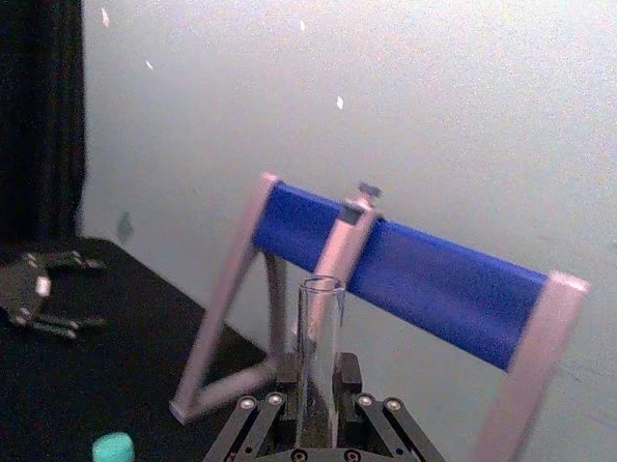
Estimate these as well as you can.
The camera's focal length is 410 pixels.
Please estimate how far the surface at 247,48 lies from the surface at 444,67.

Estimated: 28.9 cm.

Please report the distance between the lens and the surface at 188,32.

Estimated at 64.6 cm.

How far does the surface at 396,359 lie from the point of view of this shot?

Looks like 46.3 cm.

